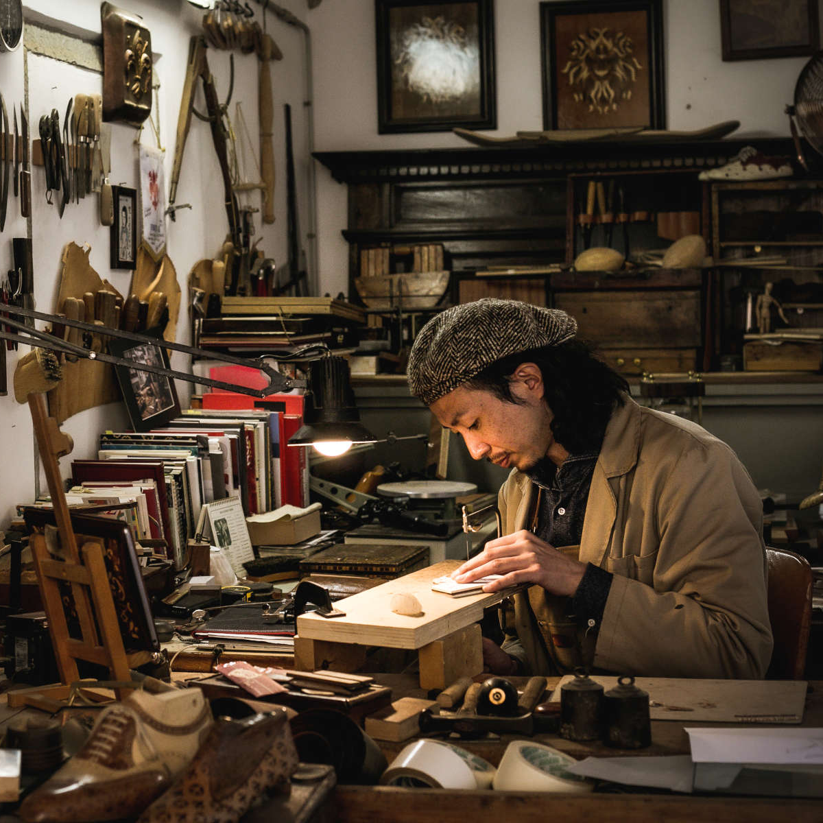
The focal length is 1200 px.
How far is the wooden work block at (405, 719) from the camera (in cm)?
220.3
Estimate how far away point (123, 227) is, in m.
4.500
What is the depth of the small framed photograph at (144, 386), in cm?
452.0
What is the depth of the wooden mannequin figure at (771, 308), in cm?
698.4
